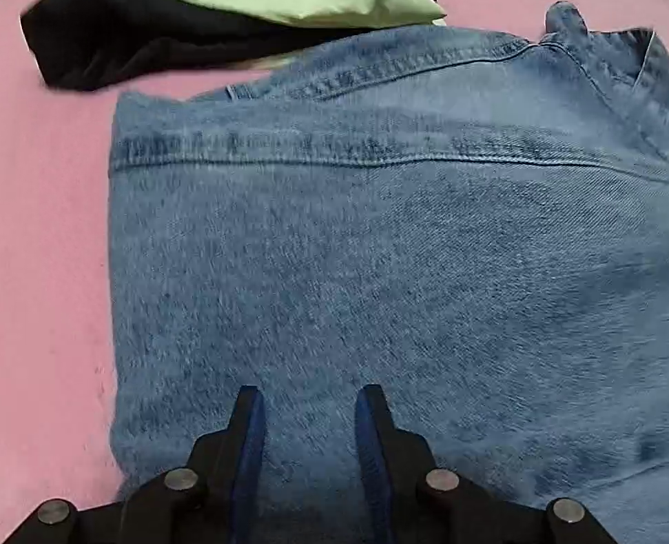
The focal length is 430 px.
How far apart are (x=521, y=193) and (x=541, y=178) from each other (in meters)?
0.015

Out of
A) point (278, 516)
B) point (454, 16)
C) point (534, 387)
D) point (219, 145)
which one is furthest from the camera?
point (454, 16)

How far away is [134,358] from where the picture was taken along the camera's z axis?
0.367 ft

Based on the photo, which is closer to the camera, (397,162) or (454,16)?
(397,162)

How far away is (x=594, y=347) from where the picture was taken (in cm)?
12.9

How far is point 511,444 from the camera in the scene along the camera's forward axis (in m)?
0.111

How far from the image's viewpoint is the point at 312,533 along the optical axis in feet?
0.301

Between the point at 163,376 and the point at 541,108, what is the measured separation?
8.15 inches

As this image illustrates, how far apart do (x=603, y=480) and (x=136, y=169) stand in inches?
7.60

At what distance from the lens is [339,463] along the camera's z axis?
0.341ft

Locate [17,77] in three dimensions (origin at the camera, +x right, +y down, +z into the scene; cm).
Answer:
(-21.2, -13.8, 20.7)

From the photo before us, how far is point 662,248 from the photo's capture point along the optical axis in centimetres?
14.7

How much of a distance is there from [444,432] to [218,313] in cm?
7.4

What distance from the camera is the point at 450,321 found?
127mm

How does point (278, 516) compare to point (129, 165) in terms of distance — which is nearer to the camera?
point (278, 516)

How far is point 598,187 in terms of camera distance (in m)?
0.157

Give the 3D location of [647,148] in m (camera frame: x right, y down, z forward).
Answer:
(0.184, -0.074, 0.191)

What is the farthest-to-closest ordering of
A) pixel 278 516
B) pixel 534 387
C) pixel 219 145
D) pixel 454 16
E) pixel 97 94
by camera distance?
1. pixel 454 16
2. pixel 97 94
3. pixel 219 145
4. pixel 534 387
5. pixel 278 516

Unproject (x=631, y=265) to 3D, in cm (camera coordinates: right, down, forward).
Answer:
(12.1, -0.5, 14.2)

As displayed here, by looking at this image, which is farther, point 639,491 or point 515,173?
point 515,173

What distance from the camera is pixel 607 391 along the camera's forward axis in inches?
4.78

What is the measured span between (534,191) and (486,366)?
0.074m
